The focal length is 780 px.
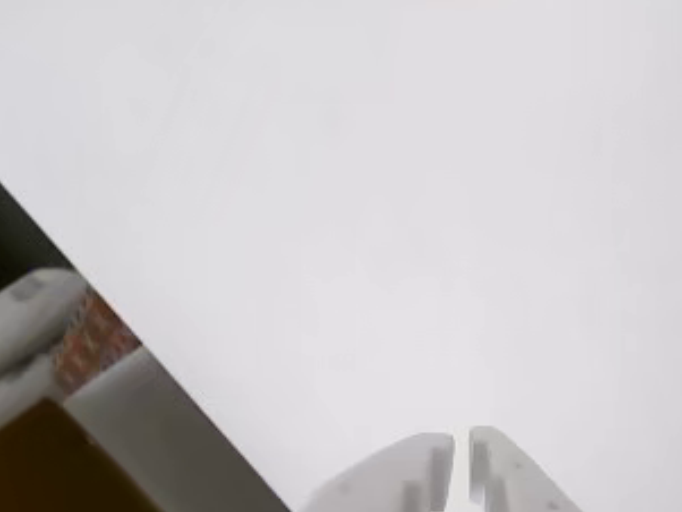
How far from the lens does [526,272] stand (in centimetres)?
27.0

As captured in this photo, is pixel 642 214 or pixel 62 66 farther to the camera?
pixel 62 66

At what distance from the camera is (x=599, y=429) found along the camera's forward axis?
289mm

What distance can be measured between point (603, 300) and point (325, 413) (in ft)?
0.648

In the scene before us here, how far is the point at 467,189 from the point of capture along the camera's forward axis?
26.6 centimetres

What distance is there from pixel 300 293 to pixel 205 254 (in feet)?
0.188

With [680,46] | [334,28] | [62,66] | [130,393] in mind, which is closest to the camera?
[680,46]

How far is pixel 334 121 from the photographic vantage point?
287 millimetres

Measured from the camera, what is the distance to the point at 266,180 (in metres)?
0.330

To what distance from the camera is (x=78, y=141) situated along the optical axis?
0.399m

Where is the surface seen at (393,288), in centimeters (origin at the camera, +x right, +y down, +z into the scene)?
(2.1, 1.3, 31.9)

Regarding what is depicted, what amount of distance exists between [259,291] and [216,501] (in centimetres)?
49.6

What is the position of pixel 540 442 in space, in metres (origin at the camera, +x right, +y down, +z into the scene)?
(0.083, 0.078, 0.316)

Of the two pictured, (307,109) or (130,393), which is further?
(130,393)

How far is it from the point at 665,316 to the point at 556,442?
0.090 meters

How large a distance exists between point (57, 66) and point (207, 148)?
0.085 m

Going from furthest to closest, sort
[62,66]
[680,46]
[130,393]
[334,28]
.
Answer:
[130,393]
[62,66]
[334,28]
[680,46]

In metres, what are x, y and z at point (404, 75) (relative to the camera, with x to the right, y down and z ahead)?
(0.021, -0.057, 0.258)

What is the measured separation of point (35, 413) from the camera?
2.623 feet

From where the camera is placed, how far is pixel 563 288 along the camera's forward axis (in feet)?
0.865

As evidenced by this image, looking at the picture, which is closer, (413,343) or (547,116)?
(547,116)

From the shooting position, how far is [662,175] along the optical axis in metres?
0.219

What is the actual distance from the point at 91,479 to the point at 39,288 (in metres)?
0.724
